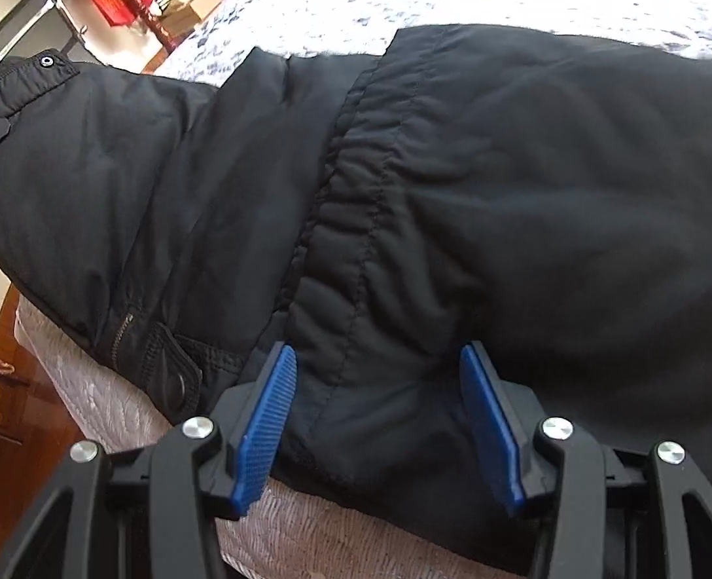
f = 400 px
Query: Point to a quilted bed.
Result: (377, 565)
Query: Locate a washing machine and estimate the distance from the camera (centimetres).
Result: I don't see any washing machine in this image.
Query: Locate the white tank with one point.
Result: I can't see the white tank here.
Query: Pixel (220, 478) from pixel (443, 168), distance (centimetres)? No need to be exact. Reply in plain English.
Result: Just about 12 cm.
